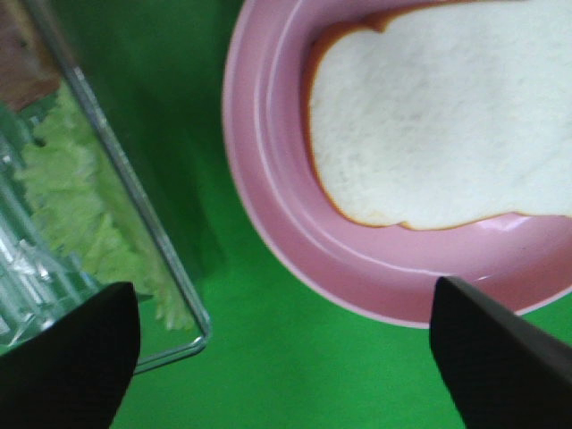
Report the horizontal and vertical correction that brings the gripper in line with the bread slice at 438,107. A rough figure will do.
Move 65 millimeters right and 41 millimeters up to align with the bread slice at 438,107.
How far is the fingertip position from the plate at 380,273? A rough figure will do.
Something like 117 millimeters.
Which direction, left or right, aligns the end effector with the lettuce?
Going by the photo, left.
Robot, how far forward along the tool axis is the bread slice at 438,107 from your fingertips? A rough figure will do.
Roughly 82 millimeters ahead of the tips.
